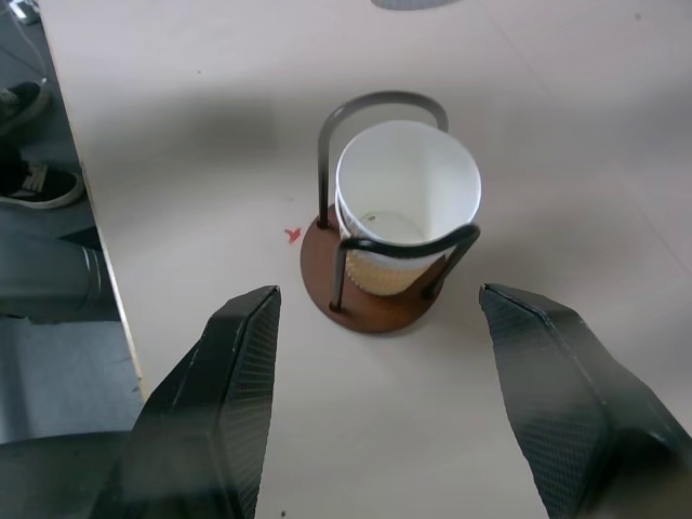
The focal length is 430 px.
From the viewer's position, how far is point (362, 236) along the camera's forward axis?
0.211 meters

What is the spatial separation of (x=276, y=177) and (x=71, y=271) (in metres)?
0.291

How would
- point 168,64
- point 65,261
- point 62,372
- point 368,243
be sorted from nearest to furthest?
point 368,243, point 168,64, point 65,261, point 62,372

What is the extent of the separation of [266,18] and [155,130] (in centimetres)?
15.3

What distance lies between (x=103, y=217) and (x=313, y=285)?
16.8 centimetres

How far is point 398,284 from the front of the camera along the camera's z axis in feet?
0.847

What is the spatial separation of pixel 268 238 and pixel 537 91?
0.269m

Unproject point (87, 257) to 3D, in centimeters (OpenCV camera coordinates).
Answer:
(-29.4, -0.1, 49.0)

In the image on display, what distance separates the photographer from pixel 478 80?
0.375 meters

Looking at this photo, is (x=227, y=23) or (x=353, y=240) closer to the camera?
(x=353, y=240)

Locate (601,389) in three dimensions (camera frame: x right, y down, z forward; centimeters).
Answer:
(3.9, 1.9, 6.2)

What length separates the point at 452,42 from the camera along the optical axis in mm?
391

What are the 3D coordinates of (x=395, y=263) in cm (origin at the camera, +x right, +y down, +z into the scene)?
(2.6, 0.2, 20.7)

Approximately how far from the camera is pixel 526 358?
8.2 cm

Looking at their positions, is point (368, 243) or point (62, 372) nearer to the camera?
point (368, 243)

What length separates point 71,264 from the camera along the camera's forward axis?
0.468m

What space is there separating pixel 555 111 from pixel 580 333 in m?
0.355

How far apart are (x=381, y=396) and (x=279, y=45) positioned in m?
0.312

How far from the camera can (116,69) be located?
1.213 feet

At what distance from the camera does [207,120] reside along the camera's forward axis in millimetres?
352

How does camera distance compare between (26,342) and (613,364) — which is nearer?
(613,364)

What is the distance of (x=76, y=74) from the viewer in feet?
1.203

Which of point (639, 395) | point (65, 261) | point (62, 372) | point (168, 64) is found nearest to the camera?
point (639, 395)
